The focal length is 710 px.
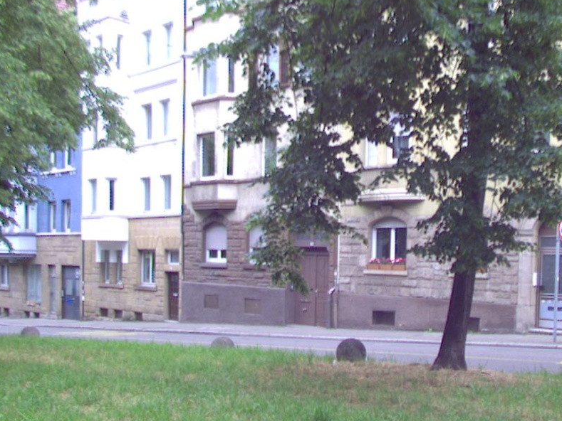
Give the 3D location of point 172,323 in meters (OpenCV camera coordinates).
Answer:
(-4.68, 4.81, 30.89)

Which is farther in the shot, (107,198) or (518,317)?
(107,198)

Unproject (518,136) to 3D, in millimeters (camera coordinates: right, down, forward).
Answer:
(2842, -858, 8405)

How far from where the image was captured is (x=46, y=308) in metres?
39.6

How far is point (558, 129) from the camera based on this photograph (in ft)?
24.3

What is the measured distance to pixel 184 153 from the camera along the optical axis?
30.7 meters

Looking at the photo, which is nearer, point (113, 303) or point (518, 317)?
point (518, 317)

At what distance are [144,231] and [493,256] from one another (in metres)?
26.6

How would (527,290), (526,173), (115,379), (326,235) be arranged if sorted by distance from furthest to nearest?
(527,290)
(326,235)
(115,379)
(526,173)

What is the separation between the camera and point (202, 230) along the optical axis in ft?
97.1

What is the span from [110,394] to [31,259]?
34870 mm

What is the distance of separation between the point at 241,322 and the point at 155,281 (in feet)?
27.6

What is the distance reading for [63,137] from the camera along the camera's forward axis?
1285cm

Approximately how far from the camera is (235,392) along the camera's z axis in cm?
738

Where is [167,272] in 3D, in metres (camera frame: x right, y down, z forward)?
(-4.88, 2.66, 31.28)

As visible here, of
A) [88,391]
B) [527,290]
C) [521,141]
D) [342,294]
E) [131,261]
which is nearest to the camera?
[521,141]

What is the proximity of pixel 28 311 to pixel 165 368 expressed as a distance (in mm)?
33568

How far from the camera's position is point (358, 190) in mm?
8410

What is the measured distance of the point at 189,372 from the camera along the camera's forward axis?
9522 mm

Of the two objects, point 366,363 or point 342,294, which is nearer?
point 366,363

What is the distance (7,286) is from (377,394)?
4085cm

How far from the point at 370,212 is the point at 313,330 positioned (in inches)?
184

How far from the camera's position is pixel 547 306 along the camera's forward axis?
1856 cm
